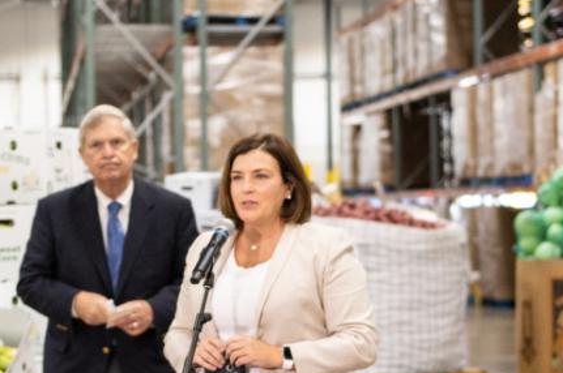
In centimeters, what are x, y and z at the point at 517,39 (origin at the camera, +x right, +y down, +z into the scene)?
(325, -202, 2316)

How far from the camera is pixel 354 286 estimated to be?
4.02 metres

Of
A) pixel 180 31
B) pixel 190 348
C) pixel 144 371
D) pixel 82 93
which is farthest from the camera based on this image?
pixel 82 93

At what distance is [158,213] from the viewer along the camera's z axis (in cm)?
557

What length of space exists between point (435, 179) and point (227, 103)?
42.0 feet

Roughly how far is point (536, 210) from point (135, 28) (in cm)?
469

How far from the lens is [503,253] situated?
22713mm

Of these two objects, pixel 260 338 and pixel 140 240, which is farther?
pixel 140 240

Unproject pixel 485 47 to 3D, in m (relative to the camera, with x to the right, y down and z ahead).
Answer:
(2.77, -1.89, 22.91)

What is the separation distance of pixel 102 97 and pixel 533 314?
10985mm

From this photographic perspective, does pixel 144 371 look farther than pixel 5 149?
No

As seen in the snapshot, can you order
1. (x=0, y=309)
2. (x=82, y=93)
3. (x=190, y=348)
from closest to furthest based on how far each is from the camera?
(x=190, y=348)
(x=0, y=309)
(x=82, y=93)

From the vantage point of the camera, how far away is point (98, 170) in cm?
550

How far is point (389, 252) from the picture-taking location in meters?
11.6

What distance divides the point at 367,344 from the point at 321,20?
36078mm

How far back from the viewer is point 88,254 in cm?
554

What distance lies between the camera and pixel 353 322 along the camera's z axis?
3979mm

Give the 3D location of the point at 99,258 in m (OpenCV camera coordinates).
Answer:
(-0.59, 0.24, 5.54)

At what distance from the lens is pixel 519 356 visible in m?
12.0

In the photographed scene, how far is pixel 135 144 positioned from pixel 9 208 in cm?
164

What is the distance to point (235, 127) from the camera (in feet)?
46.7

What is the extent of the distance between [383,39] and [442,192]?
3.65 metres

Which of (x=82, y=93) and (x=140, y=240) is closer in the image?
(x=140, y=240)
